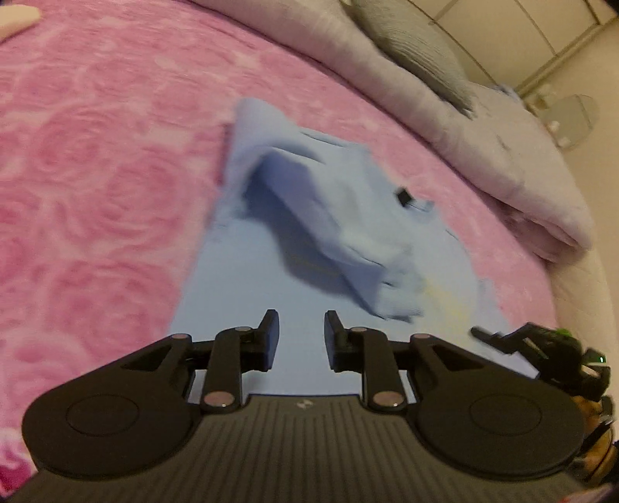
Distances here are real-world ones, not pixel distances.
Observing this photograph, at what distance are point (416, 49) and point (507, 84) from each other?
1.591 m

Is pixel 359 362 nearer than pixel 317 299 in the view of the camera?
Yes

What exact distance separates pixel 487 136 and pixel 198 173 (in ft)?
2.534

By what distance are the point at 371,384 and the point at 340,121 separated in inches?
18.79

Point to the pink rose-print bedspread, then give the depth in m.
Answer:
(96, 193), 0.210 m

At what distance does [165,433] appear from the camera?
0.158 feet

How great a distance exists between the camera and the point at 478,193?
2.295 feet

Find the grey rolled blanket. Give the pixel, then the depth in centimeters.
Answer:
(445, 127), 57.4 centimeters

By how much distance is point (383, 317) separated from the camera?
0.319 m

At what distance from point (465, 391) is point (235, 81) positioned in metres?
0.462

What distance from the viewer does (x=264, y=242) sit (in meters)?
0.279

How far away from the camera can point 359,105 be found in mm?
528

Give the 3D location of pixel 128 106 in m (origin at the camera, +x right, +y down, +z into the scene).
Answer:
(-0.213, -0.181, 0.261)

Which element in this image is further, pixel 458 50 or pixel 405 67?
pixel 458 50

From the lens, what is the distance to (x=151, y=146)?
26.2cm

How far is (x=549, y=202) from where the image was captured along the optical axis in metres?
0.629

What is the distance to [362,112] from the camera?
0.521 m

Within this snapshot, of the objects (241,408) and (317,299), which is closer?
(241,408)

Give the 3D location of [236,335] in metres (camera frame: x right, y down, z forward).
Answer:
(-0.025, 0.028, 0.100)
